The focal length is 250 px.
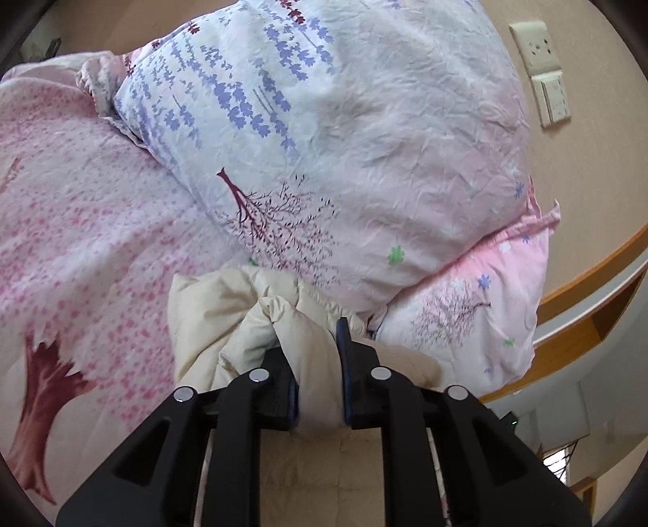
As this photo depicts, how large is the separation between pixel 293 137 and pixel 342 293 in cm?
14.3

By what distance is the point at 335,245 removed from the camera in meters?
0.210

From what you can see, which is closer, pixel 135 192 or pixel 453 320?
pixel 135 192

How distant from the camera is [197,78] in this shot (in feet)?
0.409

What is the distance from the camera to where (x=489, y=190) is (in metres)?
0.225

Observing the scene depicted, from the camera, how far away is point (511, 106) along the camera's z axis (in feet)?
0.547

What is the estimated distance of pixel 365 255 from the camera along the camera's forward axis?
0.226 meters

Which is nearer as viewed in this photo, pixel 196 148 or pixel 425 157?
pixel 196 148

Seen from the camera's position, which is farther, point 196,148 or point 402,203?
point 402,203

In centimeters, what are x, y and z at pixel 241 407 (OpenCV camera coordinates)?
(-2.3, 4.0, 6.0)

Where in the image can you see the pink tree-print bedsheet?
(81, 243)

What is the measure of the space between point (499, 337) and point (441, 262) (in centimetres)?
19.7

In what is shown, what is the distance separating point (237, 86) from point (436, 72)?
15.4 cm

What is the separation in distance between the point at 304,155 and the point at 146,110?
0.132m

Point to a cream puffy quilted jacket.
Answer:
(211, 324)

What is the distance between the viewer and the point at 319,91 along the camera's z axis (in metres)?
0.145

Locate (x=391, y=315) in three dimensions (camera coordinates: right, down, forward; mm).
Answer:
(99, 74, 358)

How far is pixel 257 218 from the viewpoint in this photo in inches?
7.30

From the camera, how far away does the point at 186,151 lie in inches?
5.94
